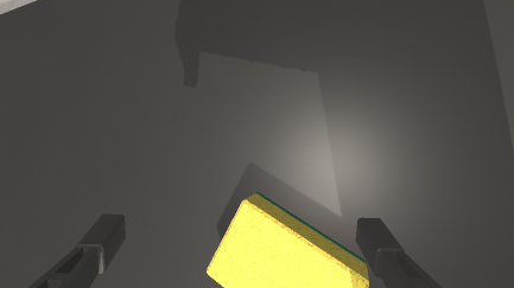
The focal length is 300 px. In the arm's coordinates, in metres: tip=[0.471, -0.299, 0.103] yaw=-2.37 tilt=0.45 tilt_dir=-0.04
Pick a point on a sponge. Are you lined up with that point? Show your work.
Sponge: pixel (290, 275)
Where the gripper would land: (285, 192)
Offset right in the image: about 0.010 m
Offset up in the image: about -0.044 m
Image right, in the arm's axes = (cos(yaw), sin(yaw)) = (cos(-2.37), sin(-2.37)) = (-0.717, -0.697)
Image up, in the arm's axes = (-sin(yaw), cos(yaw)) = (0.697, -0.717)
Move = offset right * image right + offset up * image up = 0.010 * (-0.717, -0.697) + (-0.044) * (0.697, -0.717) = (-0.038, 0.025) m
New position = tip + move = (0.471, -0.299) + (-0.038, 0.025) = (0.433, -0.274) m
Distance to move = sqrt((-0.038)^2 + 0.025^2) = 0.045 m
Lined up (within 0.02 m)? 0.045 >= 0.02, so no
